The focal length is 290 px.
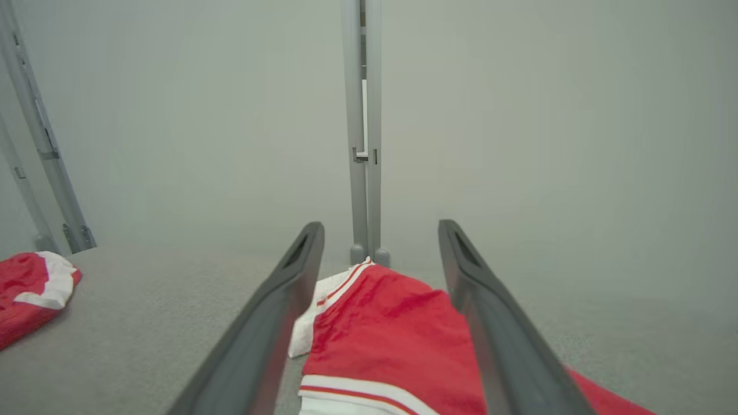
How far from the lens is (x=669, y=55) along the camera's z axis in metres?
0.483

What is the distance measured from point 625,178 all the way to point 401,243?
490 mm

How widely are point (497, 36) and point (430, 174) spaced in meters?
0.296

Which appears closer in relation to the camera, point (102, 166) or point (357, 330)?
point (357, 330)

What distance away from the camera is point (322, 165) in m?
0.719

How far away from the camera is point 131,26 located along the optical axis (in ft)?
2.325

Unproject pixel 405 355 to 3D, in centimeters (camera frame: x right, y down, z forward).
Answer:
(3.2, 12.8, 24.7)

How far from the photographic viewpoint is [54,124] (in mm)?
877

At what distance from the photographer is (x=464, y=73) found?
1.877 feet

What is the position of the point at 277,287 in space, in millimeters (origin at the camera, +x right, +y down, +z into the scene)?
(-25, 22, 78)

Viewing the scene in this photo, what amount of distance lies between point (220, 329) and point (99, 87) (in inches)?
35.77

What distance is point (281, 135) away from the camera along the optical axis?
716 millimetres

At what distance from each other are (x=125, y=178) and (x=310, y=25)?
75.2 centimetres

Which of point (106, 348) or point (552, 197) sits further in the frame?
point (552, 197)

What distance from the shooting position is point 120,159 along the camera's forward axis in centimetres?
86.0

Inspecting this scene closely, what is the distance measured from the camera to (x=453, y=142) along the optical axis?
621mm

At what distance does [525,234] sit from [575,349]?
1.322ft

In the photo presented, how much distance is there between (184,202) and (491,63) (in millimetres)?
894

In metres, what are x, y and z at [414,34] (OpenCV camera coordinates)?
(0.091, -0.348, 0.570)

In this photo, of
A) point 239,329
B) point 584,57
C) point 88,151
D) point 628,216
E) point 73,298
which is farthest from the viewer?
point 88,151

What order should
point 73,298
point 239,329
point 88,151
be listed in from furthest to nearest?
point 88,151
point 73,298
point 239,329

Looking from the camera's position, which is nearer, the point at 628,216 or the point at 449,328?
the point at 449,328

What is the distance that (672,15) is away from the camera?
0.462 meters
